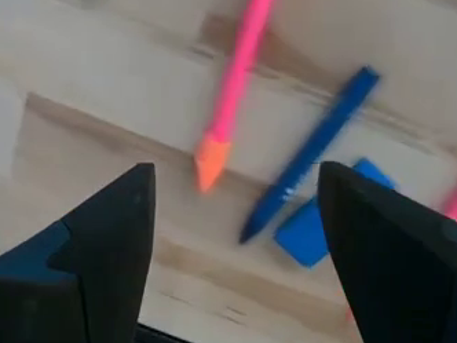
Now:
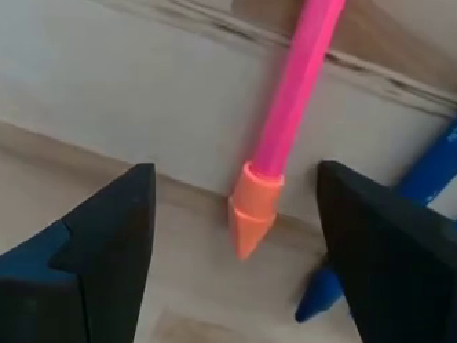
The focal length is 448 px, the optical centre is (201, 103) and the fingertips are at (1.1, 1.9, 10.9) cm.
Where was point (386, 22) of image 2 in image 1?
[287, 49]
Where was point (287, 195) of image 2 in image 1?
[231, 154]
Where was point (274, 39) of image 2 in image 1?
[222, 57]
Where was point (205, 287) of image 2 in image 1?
[179, 217]
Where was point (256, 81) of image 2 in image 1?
[213, 83]
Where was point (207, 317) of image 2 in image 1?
[182, 242]
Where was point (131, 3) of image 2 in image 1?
[141, 35]
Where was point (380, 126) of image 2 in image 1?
[286, 111]
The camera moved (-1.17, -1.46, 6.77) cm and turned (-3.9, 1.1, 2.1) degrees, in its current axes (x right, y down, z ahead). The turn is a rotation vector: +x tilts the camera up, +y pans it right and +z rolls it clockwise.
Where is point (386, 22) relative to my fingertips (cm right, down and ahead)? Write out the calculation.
Match in image 1: (287, 49)
Lens distortion: small
Corrected for the turn = (287, 49) rotated by (3.9, -1.1, -2.1) degrees = (276, 15)
Disparity in x = 276 − 386 = -110 px
Pixels from centre = 276 − 201 = 75 px
Depth = (focal length × move right − pixels from centre × move ahead) ÷ disparity = (448 × (-1.17) − 75 × 6.77) ÷ (-110) = (-524.16 − 507.75) ÷ (-110) = -1031.91 ÷ (-110) = 9.4 cm
Right of the camera = (x − centre x) × depth ÷ focal length = (386 − 201) × 9.4 ÷ 448 = 3.9 cm
Down from the camera = (y − centre y) × depth ÷ focal length = (22 − 103) × 9.4 ÷ 448 = -1.7 cm
From the fingertips = (right, down, depth) − fingertips = (3.9, -1.7, 9.4) − (1.1, 1.9, 10.9) = (2.8, -3.6, -1.5) cm
Between the fingers? no
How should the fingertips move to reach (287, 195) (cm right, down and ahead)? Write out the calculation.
Match in image 1: (231, 154)
Lens distortion: small
Corrected for the turn = (231, 154) rotated by (3.9, -1.1, -2.1) degrees = (224, 122)
Disparity in y = 122 − 195 = -73 px
Pixels from centre = 122 − 103 = 19 px
Depth = (focal length × move down − pixels from centre × move ahead) ÷ disparity = (448 × (-1.46) − 19 × 6.77) ÷ (-73) = (-654.08 − 128.63) ÷ (-73) = -782.71 ÷ (-73) = 10.7 cm
Right of the camera = (x − centre x) × depth ÷ focal length = (287 − 201) × 10.7 ÷ 448 = 2.1 cm
Down from the camera = (y − centre y) × depth ÷ focal length = (195 − 103) × 10.7 ÷ 448 = 2.2 cm
From the fingertips = (right, down, depth) − fingertips = (2.1, 2.2, 10.7) − (1.1, 1.9, 10.9) = (1.0, 0.3, -0.2) cm
Between the fingers? yes
